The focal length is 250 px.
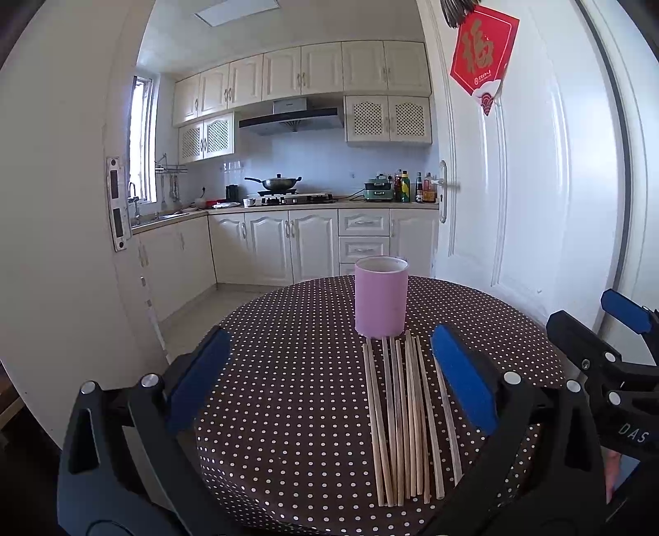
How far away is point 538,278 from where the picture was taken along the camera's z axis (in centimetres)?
40.4

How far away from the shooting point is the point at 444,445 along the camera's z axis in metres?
0.155

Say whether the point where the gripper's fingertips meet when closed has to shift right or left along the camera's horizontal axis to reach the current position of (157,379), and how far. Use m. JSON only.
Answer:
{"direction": "left", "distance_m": 0.056}

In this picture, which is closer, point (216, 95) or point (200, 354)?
point (200, 354)

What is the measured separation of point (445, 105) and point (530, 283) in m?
0.683

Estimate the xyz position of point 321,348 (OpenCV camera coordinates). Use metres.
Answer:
(-0.013, 0.119, 0.310)

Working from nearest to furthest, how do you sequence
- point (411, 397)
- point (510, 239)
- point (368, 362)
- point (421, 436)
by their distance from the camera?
1. point (421, 436)
2. point (411, 397)
3. point (368, 362)
4. point (510, 239)

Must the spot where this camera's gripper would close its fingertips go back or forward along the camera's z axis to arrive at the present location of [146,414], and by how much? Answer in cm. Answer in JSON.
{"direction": "back", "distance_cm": 8.4}

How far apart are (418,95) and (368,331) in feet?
6.425

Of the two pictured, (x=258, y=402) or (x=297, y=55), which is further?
(x=297, y=55)

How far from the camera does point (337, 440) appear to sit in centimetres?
17.5

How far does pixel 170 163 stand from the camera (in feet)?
6.087

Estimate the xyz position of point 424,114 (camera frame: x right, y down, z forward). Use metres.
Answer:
(0.714, -1.092, 1.674)

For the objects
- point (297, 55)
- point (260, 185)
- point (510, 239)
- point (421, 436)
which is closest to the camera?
point (421, 436)

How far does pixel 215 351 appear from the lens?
9.0cm

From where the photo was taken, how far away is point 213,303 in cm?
175.0

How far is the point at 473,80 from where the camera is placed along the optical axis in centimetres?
52.2

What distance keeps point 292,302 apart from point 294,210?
4.622 feet

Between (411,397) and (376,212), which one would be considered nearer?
(411,397)

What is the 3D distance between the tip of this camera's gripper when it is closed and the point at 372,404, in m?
0.142

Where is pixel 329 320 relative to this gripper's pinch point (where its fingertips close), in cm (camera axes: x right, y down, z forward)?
(-0.4, 6.4, 24.7)

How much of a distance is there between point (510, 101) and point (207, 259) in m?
2.073

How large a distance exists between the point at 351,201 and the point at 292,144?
0.785 metres

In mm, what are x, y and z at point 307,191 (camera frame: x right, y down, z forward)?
(-210, -551, 2156)

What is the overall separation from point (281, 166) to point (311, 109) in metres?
0.571

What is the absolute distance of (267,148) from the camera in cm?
209.7

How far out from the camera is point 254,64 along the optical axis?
1.607m
